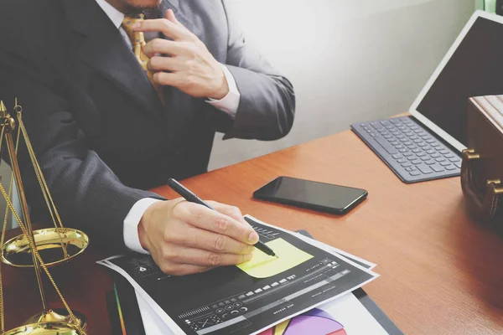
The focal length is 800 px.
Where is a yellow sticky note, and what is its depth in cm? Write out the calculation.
Position in the image: (274, 263)
Endpoints: (241, 269), (306, 252)
Apparent size = √((306 - 241)² + (269 - 252)²) = 67 px
True size ≈ 7.0 cm
Depth = focal length × true size / apparent size = 800 × 7.0 / 67 = 83.6 cm
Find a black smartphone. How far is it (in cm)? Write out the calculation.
Position in the image: (311, 194)
Endpoints: (255, 191), (363, 199)
Apparent size = √((363 - 255)² + (199 - 191)²) = 108 px
True size ≈ 13.6 cm
Depth = focal length × true size / apparent size = 800 × 13.6 / 108 = 100.7 cm
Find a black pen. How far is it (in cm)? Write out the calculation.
Position in the image: (199, 201)
Endpoints: (168, 180), (275, 255)
Apparent size = √((275 - 168)² + (255 - 180)²) = 131 px
True size ≈ 14.7 cm
Depth = focal length × true size / apparent size = 800 × 14.7 / 131 = 89.8 cm
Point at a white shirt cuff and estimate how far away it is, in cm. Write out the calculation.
Position in the image: (135, 223)
Endpoints: (130, 249), (142, 198)
Apparent size = √((142 - 130)² + (249 - 198)²) = 52 px
True size ≈ 5.8 cm
Depth = focal length × true size / apparent size = 800 × 5.8 / 52 = 89.2 cm
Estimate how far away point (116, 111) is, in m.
1.148
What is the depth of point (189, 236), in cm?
83.3
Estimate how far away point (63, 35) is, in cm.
111.4
